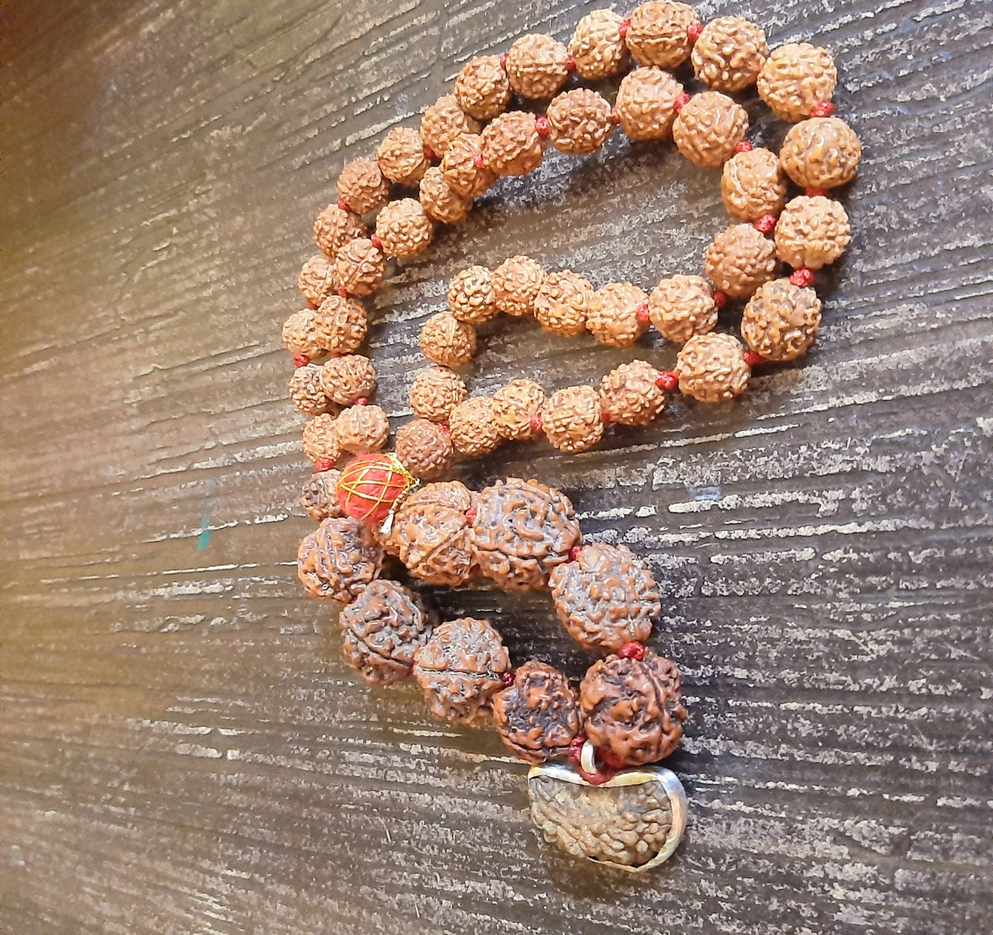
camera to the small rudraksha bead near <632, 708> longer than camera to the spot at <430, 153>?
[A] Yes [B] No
B
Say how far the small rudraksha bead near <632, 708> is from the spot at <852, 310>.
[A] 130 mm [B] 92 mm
B
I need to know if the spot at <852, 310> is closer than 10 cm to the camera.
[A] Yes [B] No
B
